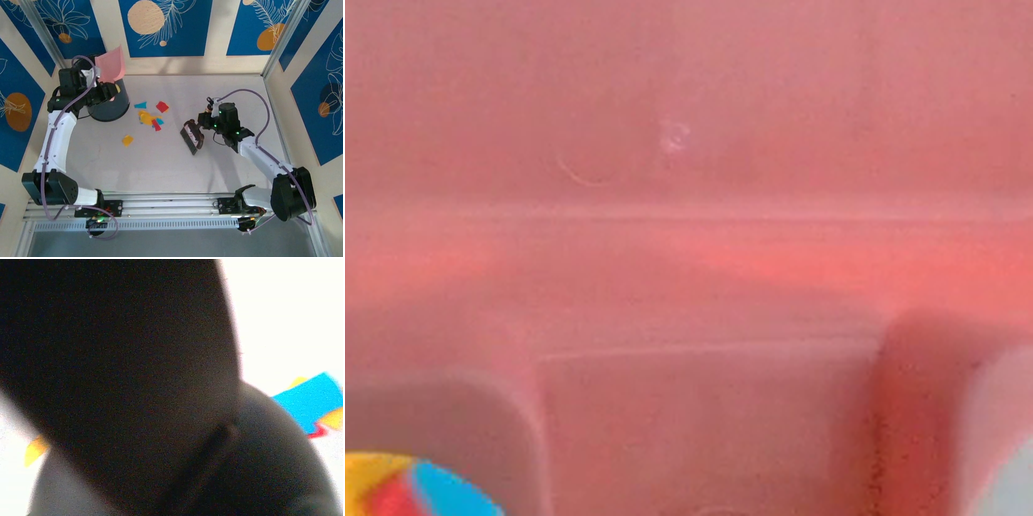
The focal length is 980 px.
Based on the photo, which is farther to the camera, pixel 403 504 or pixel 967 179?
pixel 403 504

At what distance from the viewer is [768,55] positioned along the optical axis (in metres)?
0.085

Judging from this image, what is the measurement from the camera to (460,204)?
8.5cm

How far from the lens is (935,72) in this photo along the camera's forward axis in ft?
0.284

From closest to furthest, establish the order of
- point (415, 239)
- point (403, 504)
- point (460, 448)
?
point (460, 448) < point (415, 239) < point (403, 504)

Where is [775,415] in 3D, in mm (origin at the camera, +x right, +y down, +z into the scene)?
(6, 10, 64)

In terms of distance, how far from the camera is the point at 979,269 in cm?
7.8

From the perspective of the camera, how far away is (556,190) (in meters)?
0.085

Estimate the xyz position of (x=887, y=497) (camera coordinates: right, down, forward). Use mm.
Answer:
(13, 16, 64)

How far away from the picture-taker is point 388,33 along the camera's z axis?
8.2 cm

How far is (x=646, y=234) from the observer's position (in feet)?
0.269

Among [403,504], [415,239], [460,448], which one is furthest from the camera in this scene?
[403,504]

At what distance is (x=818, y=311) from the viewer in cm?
6.7

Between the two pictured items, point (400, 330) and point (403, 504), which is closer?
point (400, 330)

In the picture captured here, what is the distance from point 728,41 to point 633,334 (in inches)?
1.27

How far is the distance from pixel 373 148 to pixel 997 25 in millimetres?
55

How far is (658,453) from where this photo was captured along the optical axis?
0.063 metres

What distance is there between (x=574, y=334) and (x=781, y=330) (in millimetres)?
14

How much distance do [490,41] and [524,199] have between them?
0.014 m

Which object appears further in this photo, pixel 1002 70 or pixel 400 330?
pixel 1002 70

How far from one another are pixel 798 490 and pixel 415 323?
0.090ft

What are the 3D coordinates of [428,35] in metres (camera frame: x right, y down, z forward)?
(-0.022, -0.018, 0.083)
